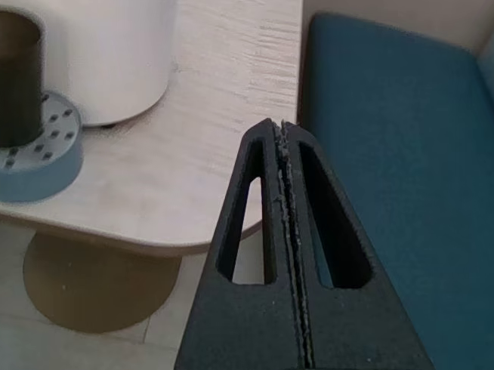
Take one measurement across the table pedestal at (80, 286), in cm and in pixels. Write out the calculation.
Actual size ≈ 36.1 cm
Opposite edges: (23, 276), (165, 301)
Size in the image = √((165 - 23)² + (301 - 276)²) = 144 px
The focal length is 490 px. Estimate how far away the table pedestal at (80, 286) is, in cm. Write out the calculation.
Depth = focal length · actual size / size in the image = 490 · 36.1 / 144 = 122.8 cm
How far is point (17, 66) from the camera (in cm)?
40.0
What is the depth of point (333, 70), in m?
1.267
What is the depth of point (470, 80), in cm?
132.1
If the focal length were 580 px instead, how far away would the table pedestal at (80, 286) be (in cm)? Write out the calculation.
Depth = focal length · actual size / size in the image = 580 · 36.1 / 144 = 145.4 cm
